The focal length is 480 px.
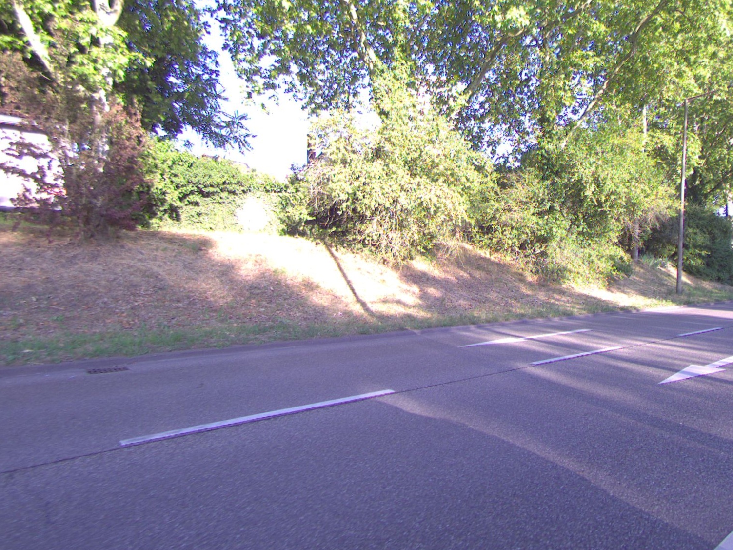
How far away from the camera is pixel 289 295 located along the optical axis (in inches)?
516

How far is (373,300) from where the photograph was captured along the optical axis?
1403cm

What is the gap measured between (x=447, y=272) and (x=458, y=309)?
12.2 feet

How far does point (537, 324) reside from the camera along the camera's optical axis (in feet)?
42.4

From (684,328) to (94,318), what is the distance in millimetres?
13799

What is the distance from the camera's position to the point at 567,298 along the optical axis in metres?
18.5

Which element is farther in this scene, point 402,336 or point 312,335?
point 402,336

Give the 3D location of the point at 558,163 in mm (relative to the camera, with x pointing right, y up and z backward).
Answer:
(9645, 5389, -23582)

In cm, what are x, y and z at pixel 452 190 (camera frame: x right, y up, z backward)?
(272, 255, -1495)

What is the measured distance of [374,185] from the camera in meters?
13.9

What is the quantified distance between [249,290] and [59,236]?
488 centimetres

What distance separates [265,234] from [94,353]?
9.95 meters

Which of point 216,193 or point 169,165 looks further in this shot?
point 216,193

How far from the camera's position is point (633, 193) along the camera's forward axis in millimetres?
20090

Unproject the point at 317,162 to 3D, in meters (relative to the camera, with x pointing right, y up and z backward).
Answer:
(-1.79, 4.04, -18.05)

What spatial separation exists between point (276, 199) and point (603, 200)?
15.1m

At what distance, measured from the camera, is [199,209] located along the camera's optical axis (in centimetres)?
1925

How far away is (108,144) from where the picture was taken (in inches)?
492

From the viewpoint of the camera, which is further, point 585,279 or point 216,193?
point 585,279

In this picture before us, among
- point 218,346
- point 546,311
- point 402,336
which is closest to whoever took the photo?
point 218,346

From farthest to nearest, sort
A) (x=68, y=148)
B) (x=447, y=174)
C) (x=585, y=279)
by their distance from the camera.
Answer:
(x=585, y=279) > (x=447, y=174) > (x=68, y=148)

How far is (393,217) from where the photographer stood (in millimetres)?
15810

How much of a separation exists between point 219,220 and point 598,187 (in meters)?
16.1
